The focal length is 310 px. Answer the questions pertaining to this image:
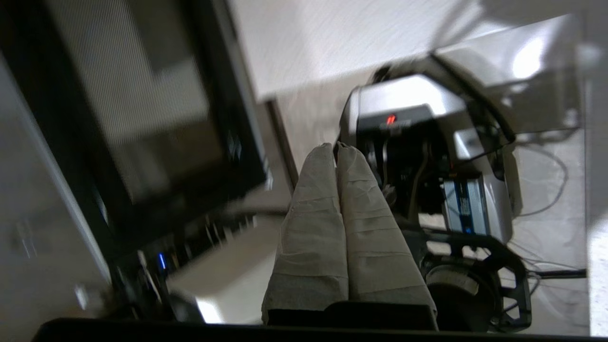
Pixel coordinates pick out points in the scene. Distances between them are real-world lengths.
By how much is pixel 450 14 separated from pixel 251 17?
0.917 ft

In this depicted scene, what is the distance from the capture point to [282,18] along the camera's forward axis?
0.41 m

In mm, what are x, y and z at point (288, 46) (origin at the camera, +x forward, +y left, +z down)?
(425, 23, -179)

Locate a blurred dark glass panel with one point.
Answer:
(142, 118)

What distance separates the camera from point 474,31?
0.28 meters

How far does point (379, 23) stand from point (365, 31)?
0.060 ft

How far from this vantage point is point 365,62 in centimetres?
36.4

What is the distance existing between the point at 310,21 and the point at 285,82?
0.319 feet

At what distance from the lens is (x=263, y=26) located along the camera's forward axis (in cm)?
43.9

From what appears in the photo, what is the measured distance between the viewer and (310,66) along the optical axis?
1.366 ft

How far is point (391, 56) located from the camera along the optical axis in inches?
13.45

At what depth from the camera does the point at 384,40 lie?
33.9 centimetres

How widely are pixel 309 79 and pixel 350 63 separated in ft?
0.23

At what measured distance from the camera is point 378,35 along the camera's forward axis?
342 mm

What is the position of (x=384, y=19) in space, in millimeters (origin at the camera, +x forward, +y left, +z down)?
(330, -88, -169)
